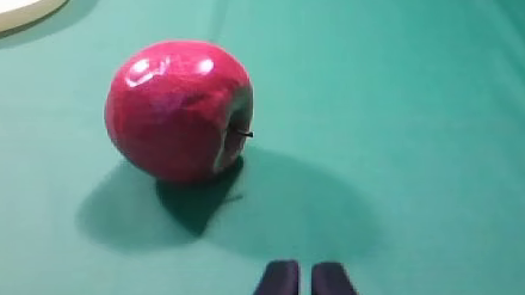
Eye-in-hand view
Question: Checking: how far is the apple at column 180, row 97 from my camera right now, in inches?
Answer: It's roughly 11.8 inches from the lens.

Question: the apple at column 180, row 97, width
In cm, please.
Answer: I'd estimate 8.0 centimeters.

